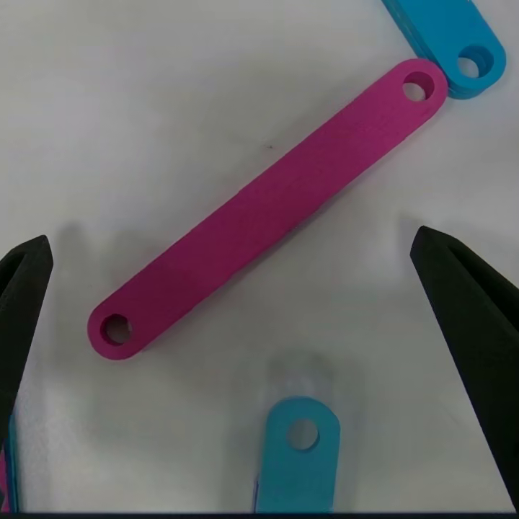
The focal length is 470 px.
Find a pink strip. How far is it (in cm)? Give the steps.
Position in the image: (287, 193)
Endpoints: (94, 348), (440, 70)
Apparent size = √((440 - 94)² + (348 - 70)²) = 444 px
True size ≈ 12.8 cm
Depth = focal length · true size / apparent size = 470 · 12.8 / 444 = 13.5 cm
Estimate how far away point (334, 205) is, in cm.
14.2
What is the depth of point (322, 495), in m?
0.125
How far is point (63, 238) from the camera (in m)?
0.145
